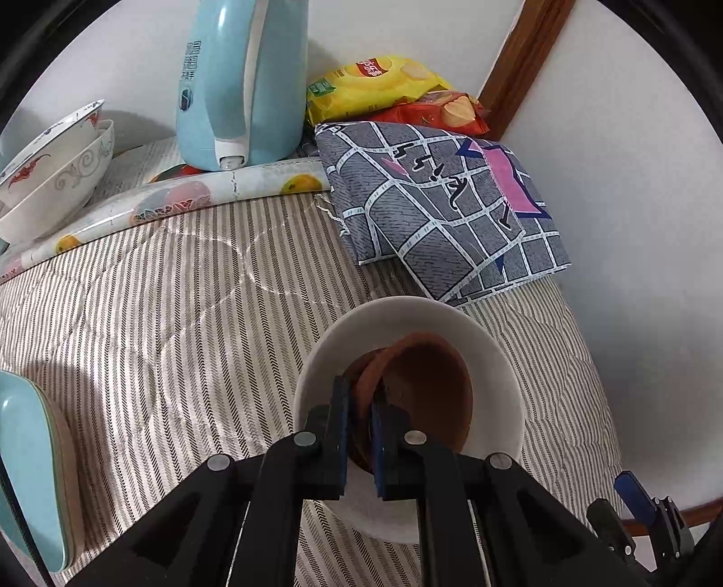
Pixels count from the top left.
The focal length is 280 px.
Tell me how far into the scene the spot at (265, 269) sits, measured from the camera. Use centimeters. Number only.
19.8
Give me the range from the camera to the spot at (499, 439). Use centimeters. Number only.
12.7
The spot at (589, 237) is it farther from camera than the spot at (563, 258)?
Yes.
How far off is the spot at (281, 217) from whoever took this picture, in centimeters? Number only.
22.5
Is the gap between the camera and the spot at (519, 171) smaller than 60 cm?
Yes.
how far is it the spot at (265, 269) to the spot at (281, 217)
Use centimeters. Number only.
5.7
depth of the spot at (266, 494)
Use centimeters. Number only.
5.3
